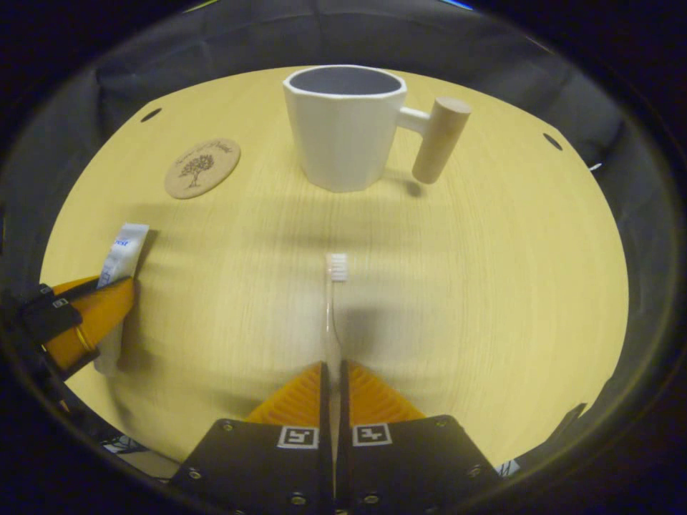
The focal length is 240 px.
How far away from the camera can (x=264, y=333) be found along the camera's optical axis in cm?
14.8

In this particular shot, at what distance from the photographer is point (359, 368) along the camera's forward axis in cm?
13.2

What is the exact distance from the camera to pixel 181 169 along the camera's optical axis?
7.68 inches

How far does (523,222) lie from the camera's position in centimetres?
18.8

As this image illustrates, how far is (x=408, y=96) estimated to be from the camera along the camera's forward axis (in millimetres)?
257

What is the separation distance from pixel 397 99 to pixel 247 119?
218 millimetres

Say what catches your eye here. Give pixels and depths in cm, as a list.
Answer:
- toothbrush (338,268): 16.5 cm

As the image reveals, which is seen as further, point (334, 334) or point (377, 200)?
point (377, 200)

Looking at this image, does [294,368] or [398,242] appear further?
[398,242]

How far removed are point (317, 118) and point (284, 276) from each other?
0.408ft

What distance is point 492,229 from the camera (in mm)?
183

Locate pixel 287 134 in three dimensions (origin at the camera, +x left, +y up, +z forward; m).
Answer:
(0.060, 0.153, 0.214)

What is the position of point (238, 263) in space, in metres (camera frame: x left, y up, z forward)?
(0.081, -0.005, 0.165)

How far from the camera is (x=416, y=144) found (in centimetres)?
21.6

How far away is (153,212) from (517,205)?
0.40m

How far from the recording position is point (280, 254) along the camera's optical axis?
16.8 cm

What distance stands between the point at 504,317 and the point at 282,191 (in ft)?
0.76
